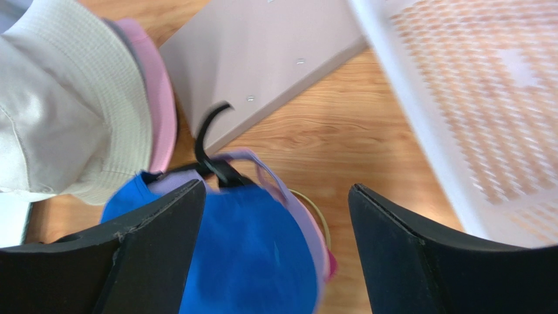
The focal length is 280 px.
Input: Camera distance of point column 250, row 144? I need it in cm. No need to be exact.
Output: The camera is 43 centimetres from point column 250, row 144.
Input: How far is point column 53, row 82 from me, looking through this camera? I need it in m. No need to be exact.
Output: Looks like 0.32 metres.
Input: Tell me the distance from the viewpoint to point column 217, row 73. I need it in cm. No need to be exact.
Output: Depth: 45 centimetres.
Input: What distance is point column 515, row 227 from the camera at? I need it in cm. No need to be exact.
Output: Its depth is about 28 centimetres.
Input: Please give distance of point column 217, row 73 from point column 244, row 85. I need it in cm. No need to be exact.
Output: The distance is about 6 centimetres.
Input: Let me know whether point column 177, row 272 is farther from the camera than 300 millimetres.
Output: No
